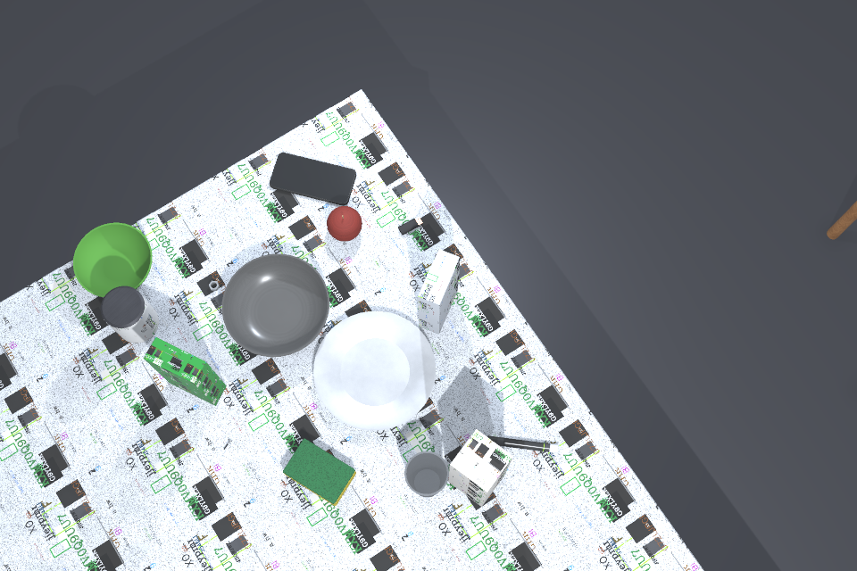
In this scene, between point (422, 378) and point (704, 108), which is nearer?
point (422, 378)

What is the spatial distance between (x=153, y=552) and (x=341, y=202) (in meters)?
0.69

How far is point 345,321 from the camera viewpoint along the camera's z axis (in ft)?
6.40

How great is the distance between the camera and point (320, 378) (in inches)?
75.77

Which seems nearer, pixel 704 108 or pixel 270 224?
pixel 270 224

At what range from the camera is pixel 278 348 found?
1940mm

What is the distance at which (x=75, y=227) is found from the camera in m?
2.67

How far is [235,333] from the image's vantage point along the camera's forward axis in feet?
6.34

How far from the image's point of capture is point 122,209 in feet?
8.81

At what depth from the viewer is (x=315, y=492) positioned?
1.85m

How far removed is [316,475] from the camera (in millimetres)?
1854

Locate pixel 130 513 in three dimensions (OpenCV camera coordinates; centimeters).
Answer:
(-50.0, 38.3, 187.3)

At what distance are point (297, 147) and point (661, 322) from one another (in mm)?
1004

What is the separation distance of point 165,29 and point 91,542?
1.46 meters

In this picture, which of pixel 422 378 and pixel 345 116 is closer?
pixel 422 378

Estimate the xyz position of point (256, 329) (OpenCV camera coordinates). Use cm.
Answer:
(-30.2, 7.8, 196.2)

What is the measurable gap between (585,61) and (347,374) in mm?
1241
